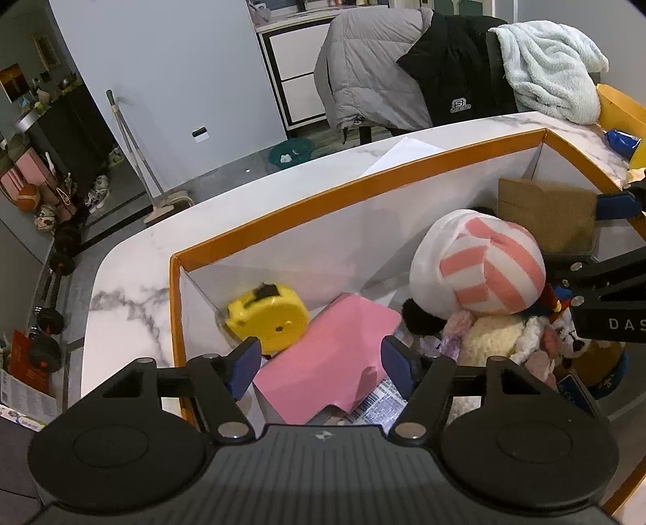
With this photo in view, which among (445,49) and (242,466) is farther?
(445,49)

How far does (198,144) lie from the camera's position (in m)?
1.507

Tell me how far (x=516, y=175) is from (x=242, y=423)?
25.8cm

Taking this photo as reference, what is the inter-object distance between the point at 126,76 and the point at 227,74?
54.1cm

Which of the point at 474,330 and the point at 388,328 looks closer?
the point at 474,330

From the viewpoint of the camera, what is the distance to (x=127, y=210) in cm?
179.4

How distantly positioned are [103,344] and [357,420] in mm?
292

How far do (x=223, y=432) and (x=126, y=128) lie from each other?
1676mm

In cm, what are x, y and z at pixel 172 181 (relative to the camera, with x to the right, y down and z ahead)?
(-90.6, -53.5, 160.1)

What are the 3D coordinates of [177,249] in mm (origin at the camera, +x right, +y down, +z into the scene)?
(-175, -25, 333)

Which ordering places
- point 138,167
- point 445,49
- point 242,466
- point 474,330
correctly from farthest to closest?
point 138,167 → point 445,49 → point 474,330 → point 242,466

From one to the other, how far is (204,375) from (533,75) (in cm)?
66.6

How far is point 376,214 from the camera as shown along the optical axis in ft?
0.614

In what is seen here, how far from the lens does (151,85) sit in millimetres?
1125

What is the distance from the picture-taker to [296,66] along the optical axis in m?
1.390

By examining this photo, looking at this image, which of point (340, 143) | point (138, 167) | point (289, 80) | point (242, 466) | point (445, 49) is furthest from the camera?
point (340, 143)

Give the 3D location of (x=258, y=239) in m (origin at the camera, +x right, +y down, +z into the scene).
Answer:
(-0.037, -0.018, 0.169)

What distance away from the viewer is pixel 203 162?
63.16 inches

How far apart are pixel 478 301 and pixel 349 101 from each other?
699 mm

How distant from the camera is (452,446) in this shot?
5.2cm

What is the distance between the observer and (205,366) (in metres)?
0.089

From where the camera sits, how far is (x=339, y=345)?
195mm
